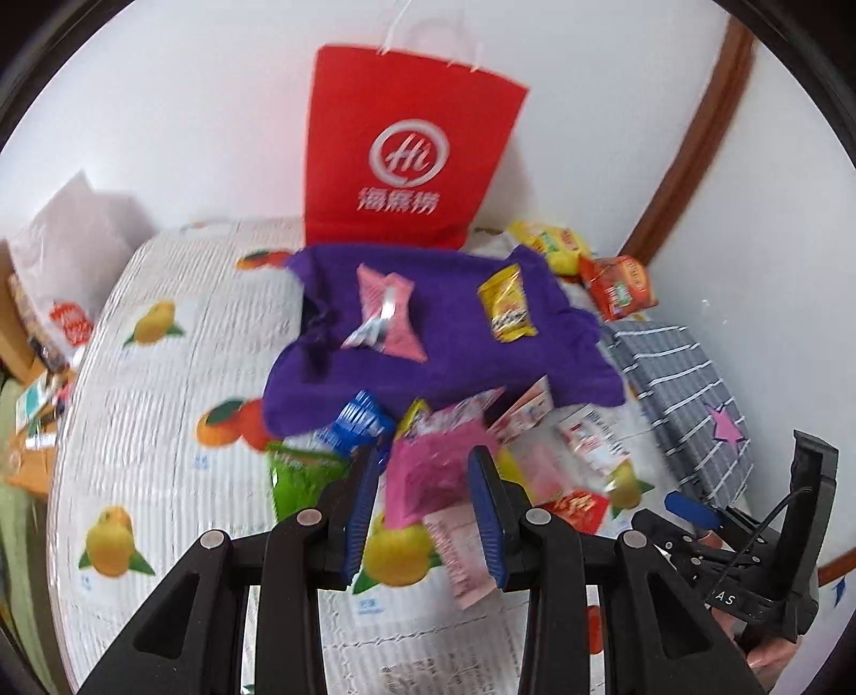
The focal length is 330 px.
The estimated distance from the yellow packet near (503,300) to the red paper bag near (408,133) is 0.21 metres.
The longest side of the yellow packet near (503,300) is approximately 0.08 metres.
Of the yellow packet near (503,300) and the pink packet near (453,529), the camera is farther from the yellow packet.
